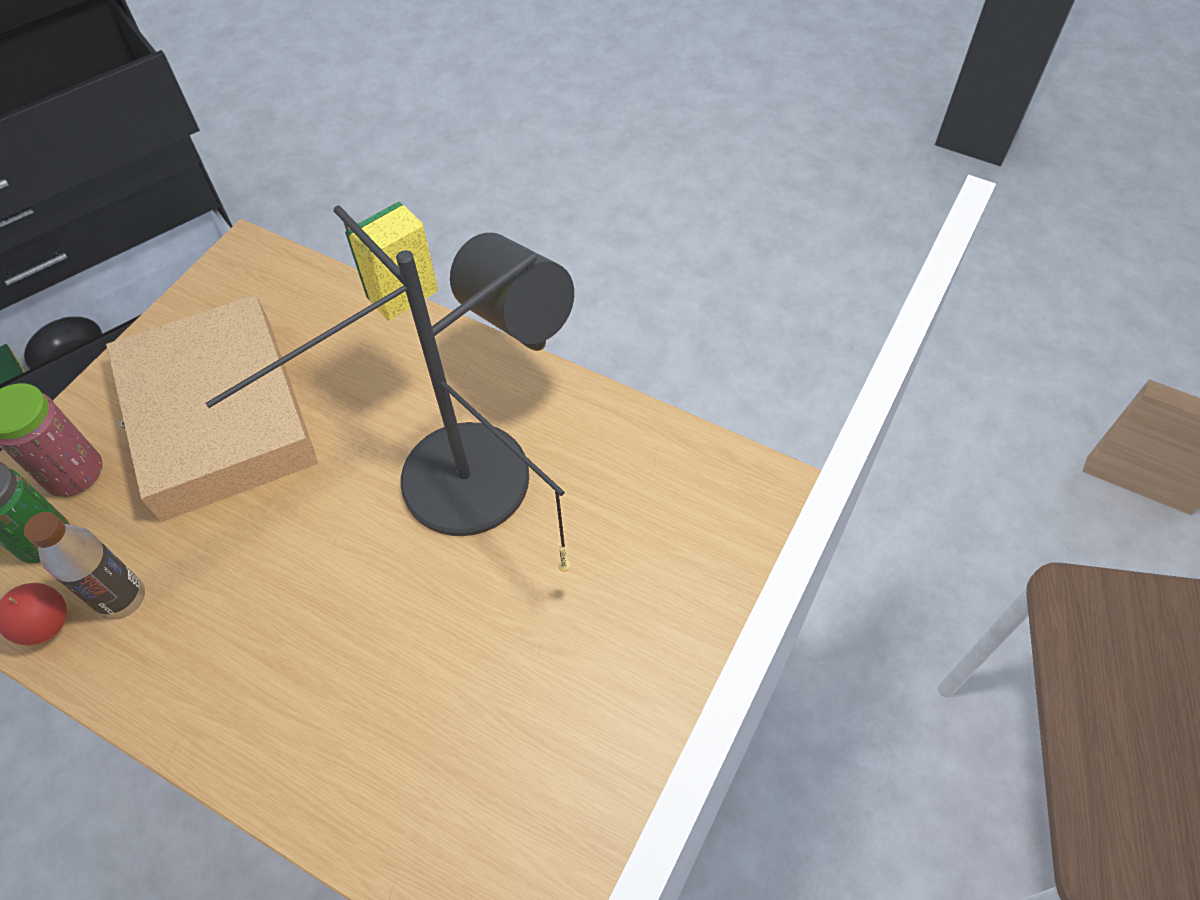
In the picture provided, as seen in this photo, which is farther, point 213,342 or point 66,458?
point 213,342

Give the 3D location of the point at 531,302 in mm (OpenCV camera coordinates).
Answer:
(-65, -140, 897)

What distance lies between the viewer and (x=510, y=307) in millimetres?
883

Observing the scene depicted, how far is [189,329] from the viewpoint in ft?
3.636

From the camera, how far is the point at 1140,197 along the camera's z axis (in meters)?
2.253

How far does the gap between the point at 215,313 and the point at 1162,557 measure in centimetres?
166.9

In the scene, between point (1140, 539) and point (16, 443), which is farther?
point (1140, 539)

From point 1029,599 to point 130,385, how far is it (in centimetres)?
114.1

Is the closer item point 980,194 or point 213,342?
point 980,194

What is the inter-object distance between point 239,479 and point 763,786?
990mm

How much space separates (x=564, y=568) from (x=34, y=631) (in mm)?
523

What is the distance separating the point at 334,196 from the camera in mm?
2305

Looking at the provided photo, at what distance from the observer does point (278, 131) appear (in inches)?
95.88

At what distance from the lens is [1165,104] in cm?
242.8

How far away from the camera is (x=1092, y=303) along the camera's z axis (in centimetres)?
208.4

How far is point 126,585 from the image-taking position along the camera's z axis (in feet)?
3.127

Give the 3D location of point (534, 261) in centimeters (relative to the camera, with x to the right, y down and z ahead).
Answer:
(-6.0, -17.3, 86.9)
